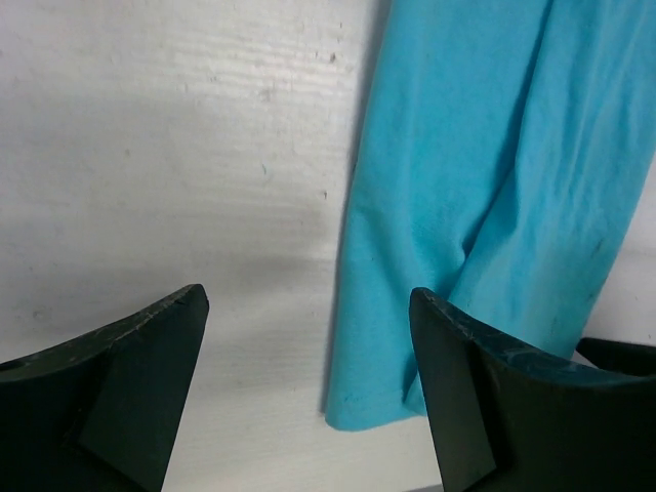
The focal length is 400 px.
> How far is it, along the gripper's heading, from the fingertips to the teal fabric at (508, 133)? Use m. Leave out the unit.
0.085
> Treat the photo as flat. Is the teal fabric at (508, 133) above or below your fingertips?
above
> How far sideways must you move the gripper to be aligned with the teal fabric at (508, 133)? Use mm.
96 to the right
